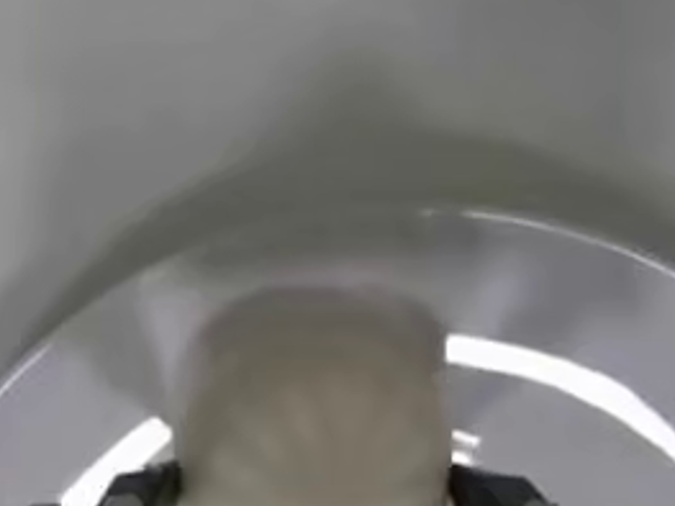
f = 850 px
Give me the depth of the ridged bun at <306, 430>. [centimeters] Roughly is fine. It's roughly 23 centimeters from the lens.
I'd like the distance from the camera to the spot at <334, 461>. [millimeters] The camera is 227 millimeters from the spot at <334, 461>.
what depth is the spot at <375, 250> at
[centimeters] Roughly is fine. Roughly 24 centimeters from the viewpoint.
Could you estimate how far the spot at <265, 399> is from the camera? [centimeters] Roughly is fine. It's roughly 23 centimeters from the lens.
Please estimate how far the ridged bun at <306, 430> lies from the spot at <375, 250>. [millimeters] Best guess: 53 millimeters.
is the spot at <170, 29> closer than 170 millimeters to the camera no
